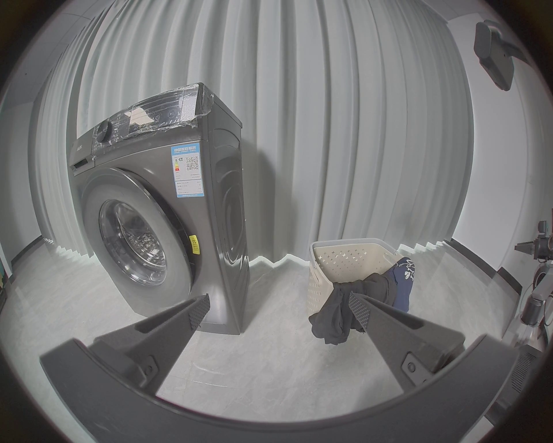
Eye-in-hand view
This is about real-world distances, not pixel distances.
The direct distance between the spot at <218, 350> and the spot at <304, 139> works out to 43.2 inches.
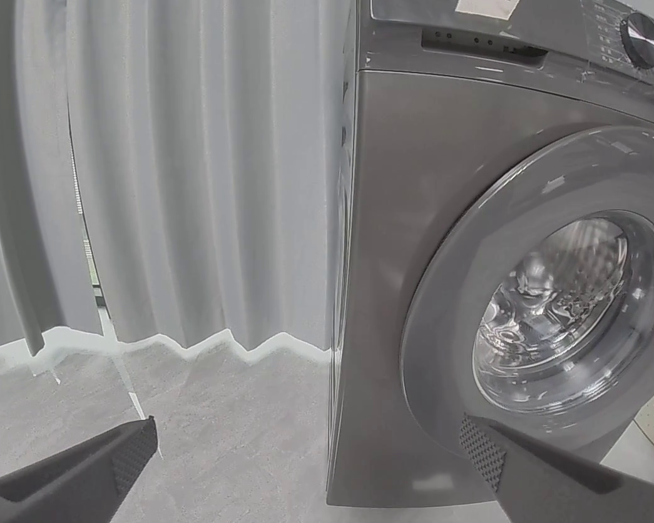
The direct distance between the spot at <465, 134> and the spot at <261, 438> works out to 28.8 inches.
